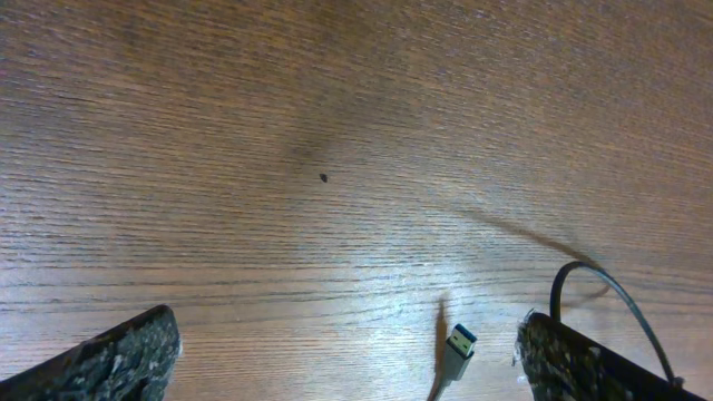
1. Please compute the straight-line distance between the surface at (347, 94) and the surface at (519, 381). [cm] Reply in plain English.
The distance of the surface at (347, 94) from the surface at (519, 381) is about 22.8 centimetres.
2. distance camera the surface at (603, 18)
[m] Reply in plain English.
The z-distance from the camera to the surface at (603, 18) is 0.147 metres.
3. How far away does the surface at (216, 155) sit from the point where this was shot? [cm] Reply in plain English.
The depth of the surface at (216, 155) is 12.6 centimetres.
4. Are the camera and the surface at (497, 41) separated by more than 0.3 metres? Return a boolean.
False
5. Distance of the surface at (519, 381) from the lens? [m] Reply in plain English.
From the lens, the surface at (519, 381) is about 0.244 metres away.
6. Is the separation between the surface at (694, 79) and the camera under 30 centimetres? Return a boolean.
True
